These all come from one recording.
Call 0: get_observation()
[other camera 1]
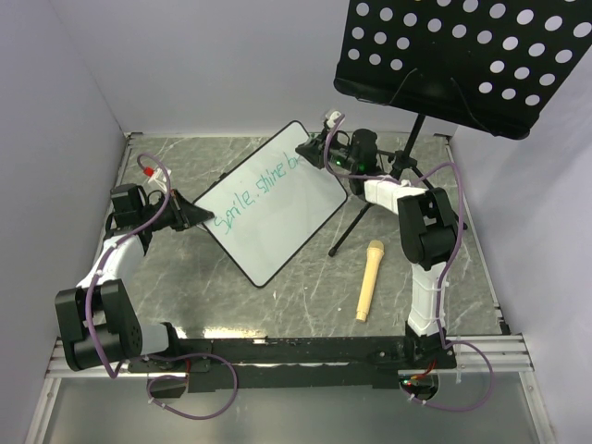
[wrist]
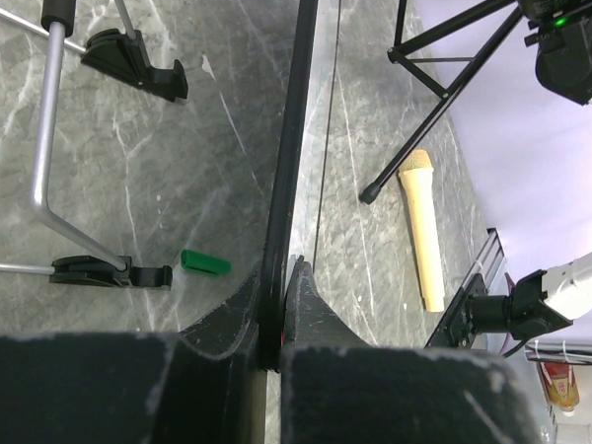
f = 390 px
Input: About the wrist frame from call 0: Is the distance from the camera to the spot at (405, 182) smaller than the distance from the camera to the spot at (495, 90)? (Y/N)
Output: Y.
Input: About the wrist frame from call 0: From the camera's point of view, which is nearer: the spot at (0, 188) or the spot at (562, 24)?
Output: spot at (0, 188)
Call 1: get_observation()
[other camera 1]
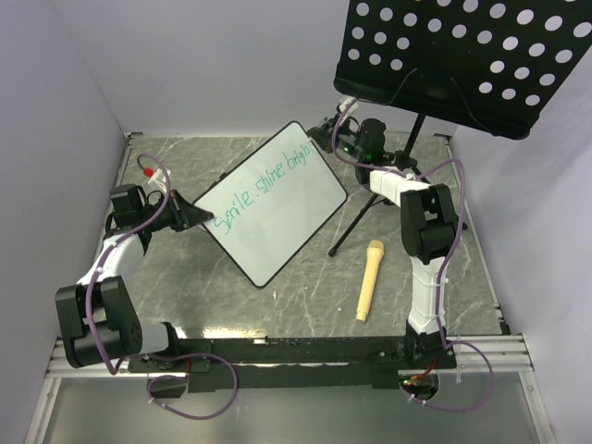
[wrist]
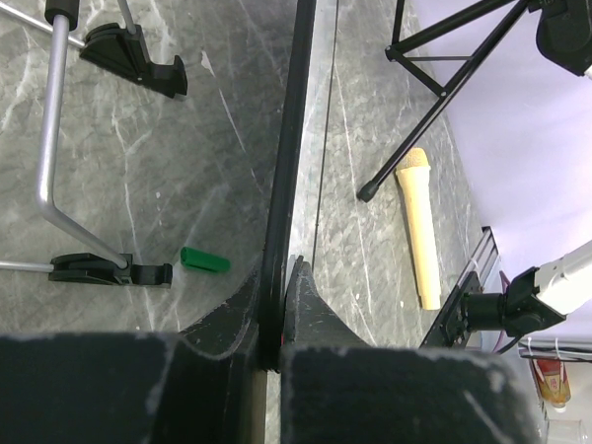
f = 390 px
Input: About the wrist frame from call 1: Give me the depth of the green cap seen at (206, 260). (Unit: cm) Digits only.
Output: 30.1
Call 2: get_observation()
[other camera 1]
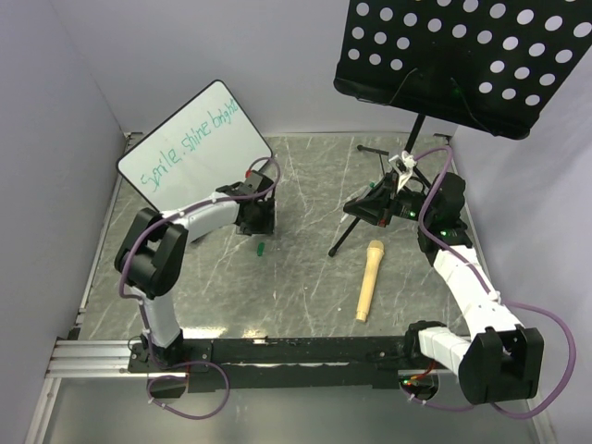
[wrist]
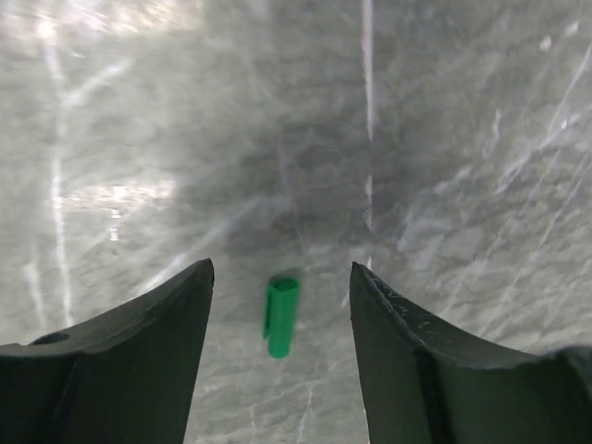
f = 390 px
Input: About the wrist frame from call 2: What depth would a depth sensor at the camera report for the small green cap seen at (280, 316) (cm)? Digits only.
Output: 17.8
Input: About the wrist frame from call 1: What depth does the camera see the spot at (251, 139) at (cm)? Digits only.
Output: 36.9
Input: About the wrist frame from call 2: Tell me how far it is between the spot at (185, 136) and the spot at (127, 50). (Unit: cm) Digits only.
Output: 3.4
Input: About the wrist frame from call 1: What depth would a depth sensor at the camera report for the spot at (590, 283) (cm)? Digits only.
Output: 51.1
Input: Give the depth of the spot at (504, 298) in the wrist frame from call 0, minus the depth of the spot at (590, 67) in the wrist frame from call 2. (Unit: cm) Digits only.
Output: 47.7
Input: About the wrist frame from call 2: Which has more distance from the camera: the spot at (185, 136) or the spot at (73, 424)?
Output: spot at (185, 136)
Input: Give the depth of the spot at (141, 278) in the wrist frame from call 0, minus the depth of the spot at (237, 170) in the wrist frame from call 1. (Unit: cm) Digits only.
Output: -10.2
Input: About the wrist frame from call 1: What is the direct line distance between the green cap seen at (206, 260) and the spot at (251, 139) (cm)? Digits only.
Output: 13.2
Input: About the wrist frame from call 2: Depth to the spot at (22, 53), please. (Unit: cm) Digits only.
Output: 12.9
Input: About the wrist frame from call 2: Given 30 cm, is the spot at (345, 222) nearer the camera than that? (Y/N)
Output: Y.
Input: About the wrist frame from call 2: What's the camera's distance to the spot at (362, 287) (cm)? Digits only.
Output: 11.9
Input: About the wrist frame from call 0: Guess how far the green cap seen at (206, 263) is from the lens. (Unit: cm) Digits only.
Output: 30.4
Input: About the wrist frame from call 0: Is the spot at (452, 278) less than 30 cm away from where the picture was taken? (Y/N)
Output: N.
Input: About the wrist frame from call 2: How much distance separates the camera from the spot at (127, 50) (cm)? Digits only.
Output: 13.2
